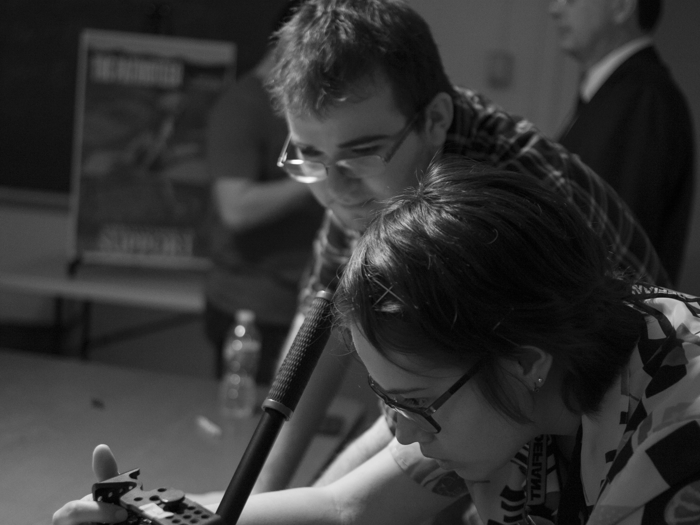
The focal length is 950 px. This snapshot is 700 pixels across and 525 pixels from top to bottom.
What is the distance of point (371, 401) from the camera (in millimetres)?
2784

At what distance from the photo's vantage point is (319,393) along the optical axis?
1529mm

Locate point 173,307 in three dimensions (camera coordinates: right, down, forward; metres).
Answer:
(-0.64, 0.16, 3.40)

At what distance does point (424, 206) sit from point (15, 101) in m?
3.64

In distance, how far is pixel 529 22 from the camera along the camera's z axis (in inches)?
150

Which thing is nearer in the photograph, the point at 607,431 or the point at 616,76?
the point at 607,431

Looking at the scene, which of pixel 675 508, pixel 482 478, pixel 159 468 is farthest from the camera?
pixel 159 468

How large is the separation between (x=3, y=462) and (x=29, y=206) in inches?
110

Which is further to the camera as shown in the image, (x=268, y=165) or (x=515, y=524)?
(x=268, y=165)

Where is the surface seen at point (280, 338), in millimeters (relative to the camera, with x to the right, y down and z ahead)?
(-209, 229, 2831)

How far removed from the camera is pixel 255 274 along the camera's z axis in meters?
2.84

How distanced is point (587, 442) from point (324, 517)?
15.0 inches

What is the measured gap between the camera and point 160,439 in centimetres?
185

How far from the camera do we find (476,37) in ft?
12.6

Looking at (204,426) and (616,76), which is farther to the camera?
(616,76)

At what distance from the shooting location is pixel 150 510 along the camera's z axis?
917 millimetres

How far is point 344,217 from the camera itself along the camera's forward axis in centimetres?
147

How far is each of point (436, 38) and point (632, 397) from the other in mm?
2671

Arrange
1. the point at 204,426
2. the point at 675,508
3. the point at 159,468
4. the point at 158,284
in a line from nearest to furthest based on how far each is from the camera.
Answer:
the point at 675,508
the point at 159,468
the point at 204,426
the point at 158,284

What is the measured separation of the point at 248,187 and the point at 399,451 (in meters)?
1.69

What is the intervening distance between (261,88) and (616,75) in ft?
3.32

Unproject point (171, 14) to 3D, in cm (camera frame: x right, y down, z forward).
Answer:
(-76, -105, 406)

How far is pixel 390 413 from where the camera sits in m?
1.22
